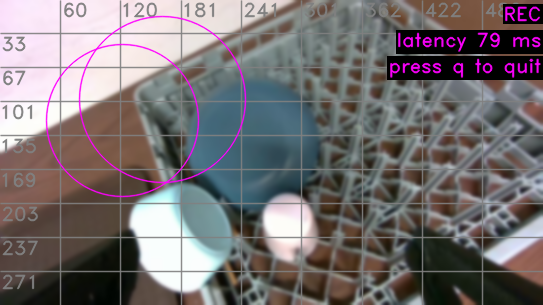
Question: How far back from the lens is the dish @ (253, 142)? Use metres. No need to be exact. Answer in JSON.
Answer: {"value_m": 0.36}

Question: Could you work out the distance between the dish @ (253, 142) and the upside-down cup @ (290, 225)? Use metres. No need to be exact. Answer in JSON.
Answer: {"value_m": 0.12}

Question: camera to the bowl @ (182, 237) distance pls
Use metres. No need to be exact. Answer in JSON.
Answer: {"value_m": 0.26}

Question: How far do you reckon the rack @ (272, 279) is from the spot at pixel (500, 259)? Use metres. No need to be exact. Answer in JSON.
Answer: {"value_m": 0.29}

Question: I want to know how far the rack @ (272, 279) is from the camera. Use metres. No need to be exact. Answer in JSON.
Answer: {"value_m": 0.38}

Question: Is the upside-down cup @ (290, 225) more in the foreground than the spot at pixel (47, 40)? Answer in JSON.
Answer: {"value": true}

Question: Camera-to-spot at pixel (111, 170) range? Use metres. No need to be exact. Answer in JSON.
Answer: {"value_m": 0.51}

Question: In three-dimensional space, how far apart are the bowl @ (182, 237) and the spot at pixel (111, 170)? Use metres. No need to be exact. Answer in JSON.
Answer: {"value_m": 0.34}

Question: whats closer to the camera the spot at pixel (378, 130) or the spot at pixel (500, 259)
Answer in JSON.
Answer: {"value": "spot at pixel (500, 259)"}

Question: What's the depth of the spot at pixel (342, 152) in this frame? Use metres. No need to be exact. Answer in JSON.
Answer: {"value_m": 0.44}

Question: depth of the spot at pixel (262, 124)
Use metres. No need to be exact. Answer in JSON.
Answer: {"value_m": 0.36}

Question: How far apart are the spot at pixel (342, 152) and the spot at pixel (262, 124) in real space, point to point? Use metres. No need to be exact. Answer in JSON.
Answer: {"value_m": 0.16}

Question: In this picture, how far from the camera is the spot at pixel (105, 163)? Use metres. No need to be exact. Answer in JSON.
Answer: {"value_m": 0.52}

